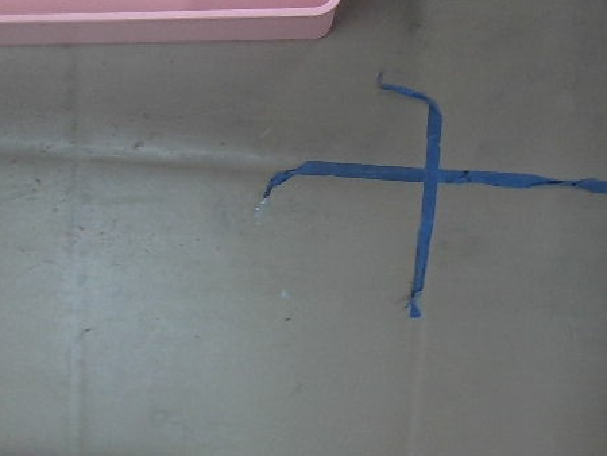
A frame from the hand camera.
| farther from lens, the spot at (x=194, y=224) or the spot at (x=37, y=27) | the spot at (x=194, y=224) |
